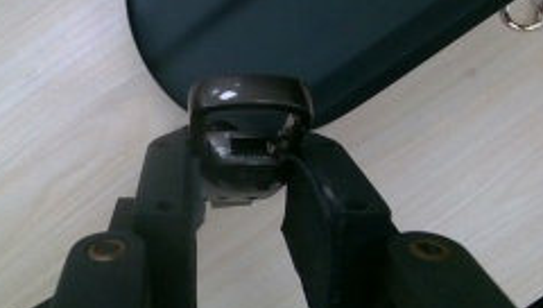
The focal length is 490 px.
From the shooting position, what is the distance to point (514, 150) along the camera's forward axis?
32.7cm

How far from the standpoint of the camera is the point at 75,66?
0.266 metres

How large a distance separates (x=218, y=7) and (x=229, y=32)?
0.60 inches

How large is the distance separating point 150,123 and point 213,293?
113mm

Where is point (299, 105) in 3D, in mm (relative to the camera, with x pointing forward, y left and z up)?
(98, -5, 10)

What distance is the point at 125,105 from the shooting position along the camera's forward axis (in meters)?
0.275

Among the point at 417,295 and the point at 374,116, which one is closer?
the point at 417,295

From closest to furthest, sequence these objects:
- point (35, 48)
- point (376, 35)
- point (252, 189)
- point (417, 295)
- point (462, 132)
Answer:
point (417, 295) < point (252, 189) < point (35, 48) < point (376, 35) < point (462, 132)

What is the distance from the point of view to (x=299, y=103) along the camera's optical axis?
9.8 cm

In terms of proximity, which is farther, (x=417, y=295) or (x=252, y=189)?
(x=252, y=189)

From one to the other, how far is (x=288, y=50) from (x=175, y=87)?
69 mm

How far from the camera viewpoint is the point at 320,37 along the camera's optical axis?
0.952 ft

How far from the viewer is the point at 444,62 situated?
309mm

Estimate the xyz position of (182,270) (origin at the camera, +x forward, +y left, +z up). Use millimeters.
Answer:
(77, 14, -18)

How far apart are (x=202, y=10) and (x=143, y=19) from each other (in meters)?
0.034

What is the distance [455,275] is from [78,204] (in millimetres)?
252

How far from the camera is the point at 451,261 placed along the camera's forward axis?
7.4cm

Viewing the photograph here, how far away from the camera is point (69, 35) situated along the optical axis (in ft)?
0.860

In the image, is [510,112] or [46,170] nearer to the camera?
[46,170]

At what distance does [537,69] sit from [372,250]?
28.6cm

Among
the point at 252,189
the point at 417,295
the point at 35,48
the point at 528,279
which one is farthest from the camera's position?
the point at 528,279

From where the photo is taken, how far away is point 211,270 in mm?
303

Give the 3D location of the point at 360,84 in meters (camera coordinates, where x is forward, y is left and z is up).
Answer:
(0.298, -0.051, 0.041)
